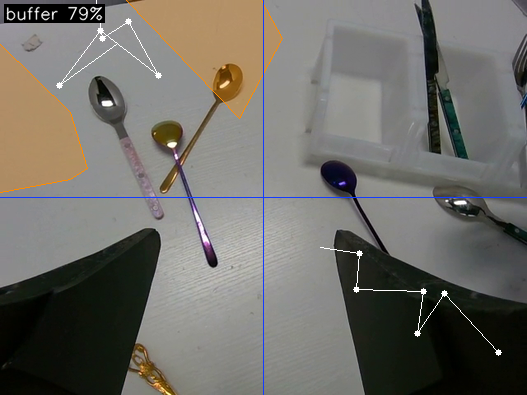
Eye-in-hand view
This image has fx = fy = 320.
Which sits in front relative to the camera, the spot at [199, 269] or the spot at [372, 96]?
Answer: the spot at [199, 269]
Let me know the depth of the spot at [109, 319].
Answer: approximately 10.2 cm
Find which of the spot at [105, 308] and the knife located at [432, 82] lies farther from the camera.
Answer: the knife located at [432, 82]
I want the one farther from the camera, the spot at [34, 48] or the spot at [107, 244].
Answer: the spot at [34, 48]
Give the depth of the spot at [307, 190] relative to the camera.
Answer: approximately 41.6 cm
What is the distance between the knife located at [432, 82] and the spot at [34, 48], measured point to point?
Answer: approximately 56.0 cm
